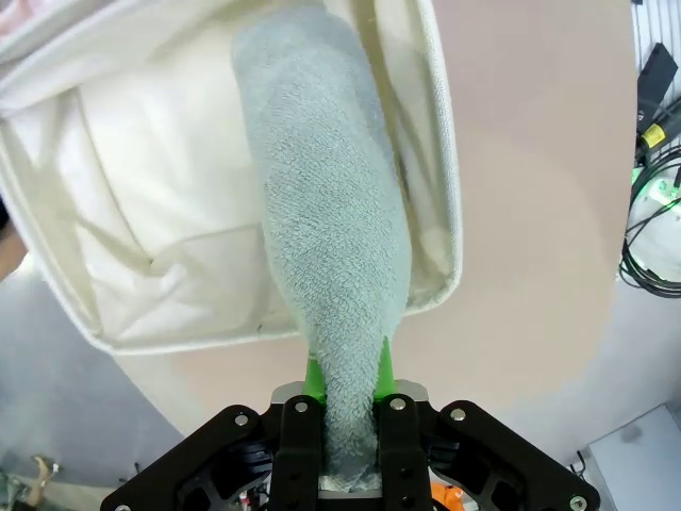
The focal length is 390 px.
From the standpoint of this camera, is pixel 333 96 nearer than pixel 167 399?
Yes

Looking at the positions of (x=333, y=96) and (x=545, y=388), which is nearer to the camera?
(x=333, y=96)

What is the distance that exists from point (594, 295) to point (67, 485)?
171.44 inches

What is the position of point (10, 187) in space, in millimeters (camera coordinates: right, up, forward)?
(-224, 49, 189)

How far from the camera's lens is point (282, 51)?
171 millimetres

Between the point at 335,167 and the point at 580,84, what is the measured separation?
0.969ft

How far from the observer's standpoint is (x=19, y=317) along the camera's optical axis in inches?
57.96

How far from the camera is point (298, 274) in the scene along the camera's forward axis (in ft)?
0.475

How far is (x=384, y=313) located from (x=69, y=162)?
0.291m

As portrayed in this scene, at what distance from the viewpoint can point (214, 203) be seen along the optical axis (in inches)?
12.76

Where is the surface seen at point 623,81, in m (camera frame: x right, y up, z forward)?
(0.288, 0.181, 0.285)

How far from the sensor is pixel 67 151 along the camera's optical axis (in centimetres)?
25.8

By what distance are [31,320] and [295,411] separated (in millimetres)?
2088

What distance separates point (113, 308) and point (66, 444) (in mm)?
3001

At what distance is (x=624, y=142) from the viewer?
12.71 inches

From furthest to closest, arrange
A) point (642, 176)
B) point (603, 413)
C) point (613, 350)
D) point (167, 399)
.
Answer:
1. point (603, 413)
2. point (613, 350)
3. point (167, 399)
4. point (642, 176)

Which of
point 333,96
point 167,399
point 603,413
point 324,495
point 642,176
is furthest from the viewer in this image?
point 603,413

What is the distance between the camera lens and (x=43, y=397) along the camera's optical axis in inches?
72.48

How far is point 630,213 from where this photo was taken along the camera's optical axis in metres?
0.509

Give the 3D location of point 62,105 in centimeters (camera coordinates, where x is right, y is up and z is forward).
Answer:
(-22.2, 12.3, 23.3)

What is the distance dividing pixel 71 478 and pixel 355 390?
13.101 feet

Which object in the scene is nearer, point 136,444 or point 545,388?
point 545,388

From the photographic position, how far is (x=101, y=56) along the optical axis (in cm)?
17.7
